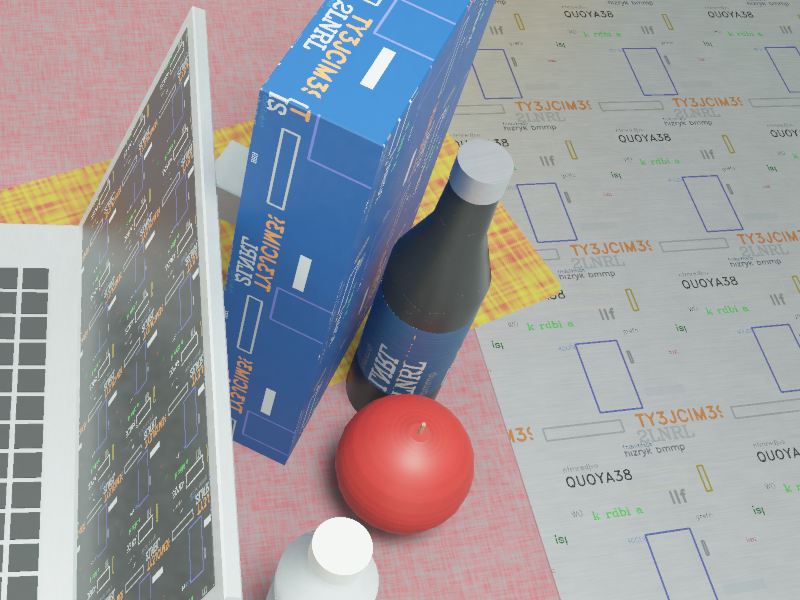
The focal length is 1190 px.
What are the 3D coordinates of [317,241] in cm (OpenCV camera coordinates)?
(-3.9, -2.8, 56.9)

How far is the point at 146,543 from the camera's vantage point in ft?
1.846

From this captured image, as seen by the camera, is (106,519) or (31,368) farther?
(31,368)

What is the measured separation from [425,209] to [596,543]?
3.408 ft

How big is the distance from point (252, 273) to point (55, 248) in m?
0.233

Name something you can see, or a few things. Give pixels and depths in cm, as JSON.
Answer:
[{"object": "box", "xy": [333, 195], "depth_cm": 54.0}]

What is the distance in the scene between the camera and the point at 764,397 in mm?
2023

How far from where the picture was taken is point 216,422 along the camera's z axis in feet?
1.687

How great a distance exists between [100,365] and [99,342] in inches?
0.67

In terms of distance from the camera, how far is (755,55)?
2.549m

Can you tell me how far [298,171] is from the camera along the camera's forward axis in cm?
53.8

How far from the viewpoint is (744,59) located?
8.309 ft

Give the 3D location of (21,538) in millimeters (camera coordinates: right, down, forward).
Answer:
(-212, 134, 668)

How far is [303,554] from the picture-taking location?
0.594 m

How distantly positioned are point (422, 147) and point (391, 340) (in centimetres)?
11.6

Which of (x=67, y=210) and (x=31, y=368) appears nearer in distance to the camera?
(x=31, y=368)

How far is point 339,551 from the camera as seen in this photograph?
0.577 m

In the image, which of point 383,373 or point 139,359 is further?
point 383,373
